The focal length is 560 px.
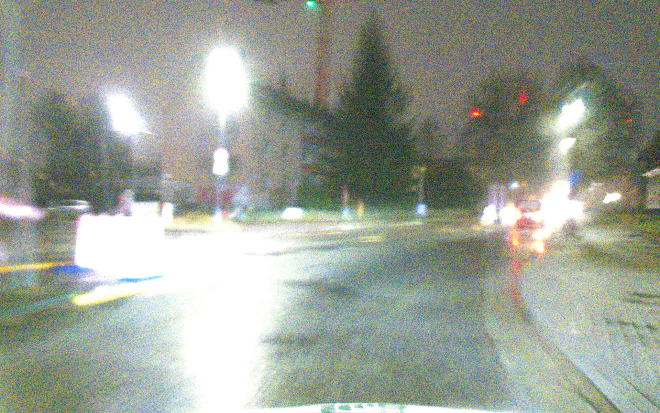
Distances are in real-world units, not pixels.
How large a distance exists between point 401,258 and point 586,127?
85.0ft

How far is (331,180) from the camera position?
52075 millimetres

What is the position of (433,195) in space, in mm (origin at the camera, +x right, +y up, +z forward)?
(13834, 1040, 78010)

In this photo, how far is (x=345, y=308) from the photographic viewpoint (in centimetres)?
764

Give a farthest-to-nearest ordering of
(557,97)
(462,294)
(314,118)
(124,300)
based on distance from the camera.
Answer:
(314,118) > (557,97) > (462,294) > (124,300)

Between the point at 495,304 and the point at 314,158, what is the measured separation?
4957 cm

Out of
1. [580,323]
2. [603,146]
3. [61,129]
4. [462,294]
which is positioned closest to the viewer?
[580,323]

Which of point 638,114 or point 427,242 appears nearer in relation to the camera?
point 427,242

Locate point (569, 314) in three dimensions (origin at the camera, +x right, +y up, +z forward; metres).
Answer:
(3.27, -1.47, 7.74)

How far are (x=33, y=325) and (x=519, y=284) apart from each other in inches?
326

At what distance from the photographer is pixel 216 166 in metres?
27.2

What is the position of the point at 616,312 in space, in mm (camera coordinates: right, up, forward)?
(4022, -1488, 7947)

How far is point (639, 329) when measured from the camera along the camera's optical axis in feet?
22.6

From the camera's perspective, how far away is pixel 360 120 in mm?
52046

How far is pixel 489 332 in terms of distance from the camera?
21.5 ft

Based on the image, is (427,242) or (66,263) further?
(427,242)

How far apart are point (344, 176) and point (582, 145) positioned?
2092 cm

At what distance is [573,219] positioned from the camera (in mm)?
35602

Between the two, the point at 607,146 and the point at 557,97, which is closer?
the point at 607,146

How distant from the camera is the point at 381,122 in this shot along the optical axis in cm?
5094

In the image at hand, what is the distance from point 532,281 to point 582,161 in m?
27.2

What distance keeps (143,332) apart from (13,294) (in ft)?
6.67

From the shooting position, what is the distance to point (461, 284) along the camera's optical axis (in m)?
10.1
